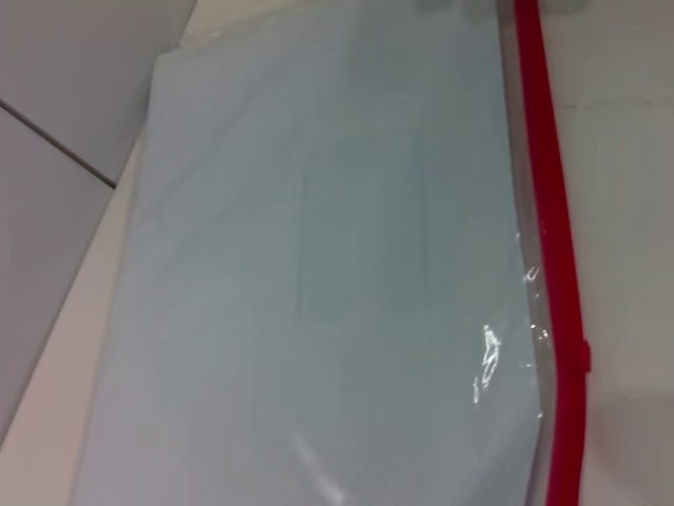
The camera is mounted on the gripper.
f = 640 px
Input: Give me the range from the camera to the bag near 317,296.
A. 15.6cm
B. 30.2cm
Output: B. 30.2cm
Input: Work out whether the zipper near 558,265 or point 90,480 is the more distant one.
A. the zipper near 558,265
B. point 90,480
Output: B. point 90,480
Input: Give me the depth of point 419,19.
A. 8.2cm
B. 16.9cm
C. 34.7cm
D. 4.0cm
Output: C. 34.7cm
